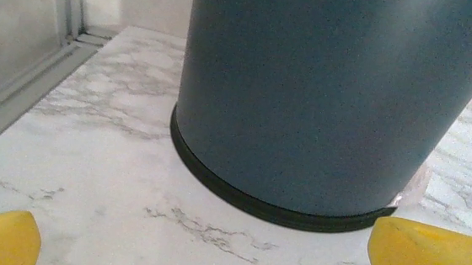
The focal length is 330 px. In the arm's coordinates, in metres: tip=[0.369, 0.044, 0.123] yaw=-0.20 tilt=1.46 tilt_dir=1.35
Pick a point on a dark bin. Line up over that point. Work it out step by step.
Dark bin: at (312, 72)
Spot straight below the gripper: below the image
Offset right in the image ≈ 0.059 m
Offset up in the image ≈ 0.109 m
Image right, in the arm's axes = (cos(yaw), sin(yaw)) = (cos(-0.20), sin(-0.20)) = (0.980, -0.199)
Image up, in the arm's axes = (-sin(yaw), cos(yaw)) = (0.199, 0.980)
Move = offset right × image right + offset up × image up = 0.059 × (0.980, -0.199) + 0.109 × (0.199, 0.980) = (0.080, 0.095) m
Goal = tip + move = (0.369, 0.044) + (0.080, 0.095) = (0.449, 0.139) m
Length of the move = √(0.080² + 0.095²) = 0.124 m
Lined up already (within 0.02 m)? 0.124 ≥ 0.02, so no
